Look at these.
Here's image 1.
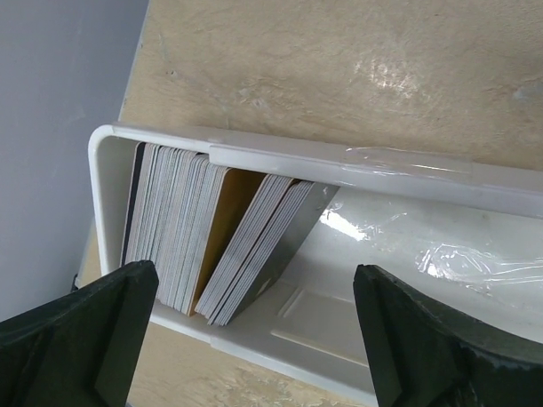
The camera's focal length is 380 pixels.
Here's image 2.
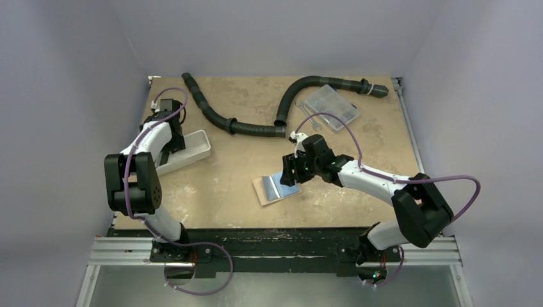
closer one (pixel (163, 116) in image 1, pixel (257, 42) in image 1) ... pixel (257, 42) in image 1
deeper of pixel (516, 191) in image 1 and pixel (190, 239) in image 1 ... pixel (190, 239) in image 1
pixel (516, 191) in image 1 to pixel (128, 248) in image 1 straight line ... 0.169 m
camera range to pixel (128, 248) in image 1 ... 0.194 m
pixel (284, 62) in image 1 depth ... 0.192 m
